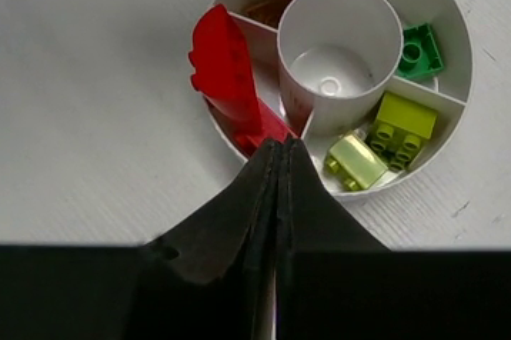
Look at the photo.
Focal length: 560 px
Q1. Reading the image from its top edge downward, does the central cup come after the green lego located at (403, 125)?
A1. No.

Q2. Would a gripper nudging the central cup straight to the image's closest side edge push it right or left?
A2. Right.

